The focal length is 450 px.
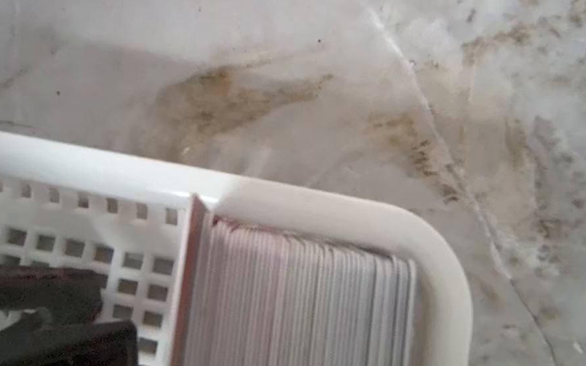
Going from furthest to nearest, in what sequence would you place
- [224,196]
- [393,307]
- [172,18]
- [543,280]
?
1. [172,18]
2. [543,280]
3. [224,196]
4. [393,307]

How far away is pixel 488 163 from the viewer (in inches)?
5.12

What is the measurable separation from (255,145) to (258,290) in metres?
0.068

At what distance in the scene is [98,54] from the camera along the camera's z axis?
151 mm

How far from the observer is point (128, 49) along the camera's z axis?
150 mm

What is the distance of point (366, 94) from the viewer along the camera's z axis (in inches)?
5.40

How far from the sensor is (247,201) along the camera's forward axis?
9.7 centimetres

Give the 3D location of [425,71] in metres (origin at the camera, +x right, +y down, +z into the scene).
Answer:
(0.041, -0.032, 0.135)

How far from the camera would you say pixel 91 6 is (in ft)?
0.502

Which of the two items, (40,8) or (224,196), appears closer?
(224,196)

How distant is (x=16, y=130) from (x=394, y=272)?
13.5cm

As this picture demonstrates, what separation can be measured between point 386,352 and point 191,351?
0.034 m

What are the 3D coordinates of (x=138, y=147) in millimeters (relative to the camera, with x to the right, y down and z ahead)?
(-48, -11, 147)

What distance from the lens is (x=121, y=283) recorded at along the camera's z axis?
0.142m

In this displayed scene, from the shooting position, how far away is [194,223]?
85 millimetres

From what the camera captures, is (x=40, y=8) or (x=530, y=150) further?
(x=40, y=8)

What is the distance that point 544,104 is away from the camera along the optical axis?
129 mm

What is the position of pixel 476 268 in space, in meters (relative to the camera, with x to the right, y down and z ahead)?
(0.054, 0.024, 0.128)

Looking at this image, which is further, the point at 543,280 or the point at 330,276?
the point at 543,280

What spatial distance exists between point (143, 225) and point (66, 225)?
2.5cm

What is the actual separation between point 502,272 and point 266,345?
82 mm

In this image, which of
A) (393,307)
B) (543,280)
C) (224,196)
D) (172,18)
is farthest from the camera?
(172,18)

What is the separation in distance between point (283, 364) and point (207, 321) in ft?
0.049
